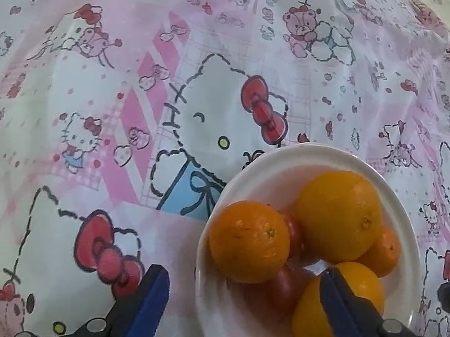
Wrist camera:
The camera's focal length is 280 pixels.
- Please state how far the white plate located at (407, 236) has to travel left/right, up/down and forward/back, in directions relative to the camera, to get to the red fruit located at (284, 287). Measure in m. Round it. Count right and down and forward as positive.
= -0.12, +0.02, -0.06
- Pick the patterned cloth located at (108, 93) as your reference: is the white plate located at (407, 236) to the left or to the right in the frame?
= right
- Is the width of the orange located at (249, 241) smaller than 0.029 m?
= No.
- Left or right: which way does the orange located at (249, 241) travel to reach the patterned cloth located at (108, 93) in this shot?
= left
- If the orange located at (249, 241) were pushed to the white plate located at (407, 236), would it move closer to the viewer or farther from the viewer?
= farther
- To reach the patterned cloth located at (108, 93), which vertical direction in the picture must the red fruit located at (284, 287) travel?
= up
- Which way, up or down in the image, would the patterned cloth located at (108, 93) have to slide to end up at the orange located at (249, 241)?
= down
